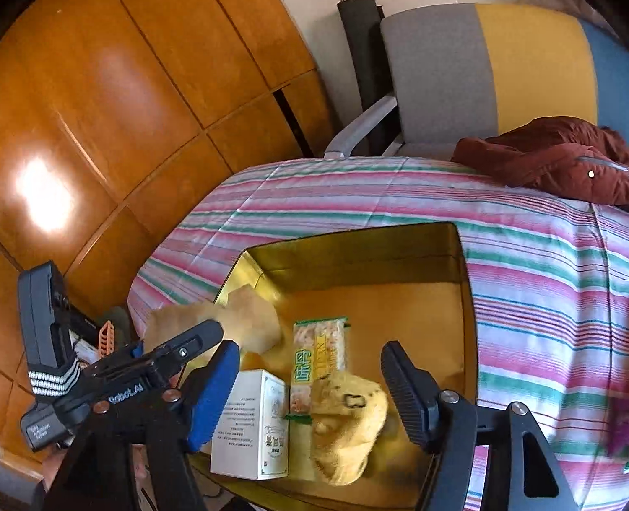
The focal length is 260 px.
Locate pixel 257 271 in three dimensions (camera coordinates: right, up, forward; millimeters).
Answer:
(-82, -22, 366)

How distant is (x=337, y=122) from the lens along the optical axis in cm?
130.9

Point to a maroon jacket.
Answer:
(562,162)

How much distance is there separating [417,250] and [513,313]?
0.127 meters

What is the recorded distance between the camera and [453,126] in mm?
723

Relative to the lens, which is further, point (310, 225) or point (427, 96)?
point (427, 96)

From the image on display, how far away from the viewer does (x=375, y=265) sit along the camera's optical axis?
30.0cm

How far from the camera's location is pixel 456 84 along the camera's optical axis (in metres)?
0.615

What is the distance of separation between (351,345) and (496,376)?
0.146 meters

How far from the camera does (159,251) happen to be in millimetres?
625

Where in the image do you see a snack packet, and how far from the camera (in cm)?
(317, 359), 22.2 cm

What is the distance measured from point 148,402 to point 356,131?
0.754m

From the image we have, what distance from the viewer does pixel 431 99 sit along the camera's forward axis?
0.713m

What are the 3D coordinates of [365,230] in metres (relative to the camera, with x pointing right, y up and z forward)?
(0.055, 0.028, 0.276)

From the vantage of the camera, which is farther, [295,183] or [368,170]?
[295,183]

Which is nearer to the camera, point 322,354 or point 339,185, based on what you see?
point 322,354

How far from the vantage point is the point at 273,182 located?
1.916ft

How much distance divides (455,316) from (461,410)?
181 millimetres

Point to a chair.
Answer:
(491,69)

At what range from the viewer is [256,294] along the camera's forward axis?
26.6 cm
